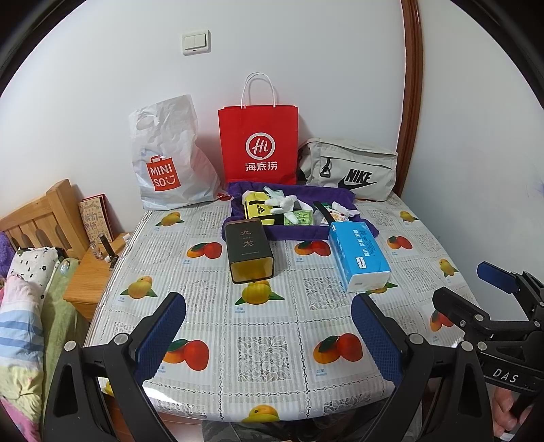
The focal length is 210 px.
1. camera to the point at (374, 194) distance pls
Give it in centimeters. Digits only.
63.6
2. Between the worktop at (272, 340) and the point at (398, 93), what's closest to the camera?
worktop at (272, 340)
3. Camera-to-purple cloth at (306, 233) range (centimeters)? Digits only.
48.2
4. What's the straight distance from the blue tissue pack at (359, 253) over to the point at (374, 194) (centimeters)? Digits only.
36.6
